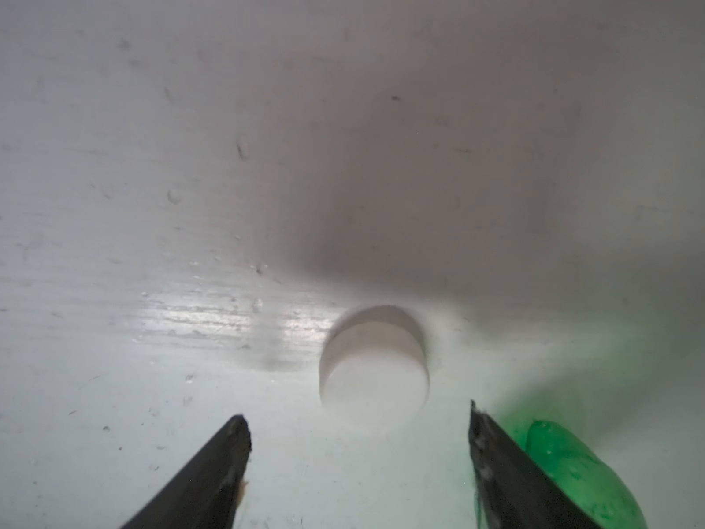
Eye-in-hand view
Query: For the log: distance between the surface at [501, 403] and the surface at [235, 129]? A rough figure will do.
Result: 14 cm
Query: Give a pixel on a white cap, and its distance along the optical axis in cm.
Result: [374, 367], 11 cm
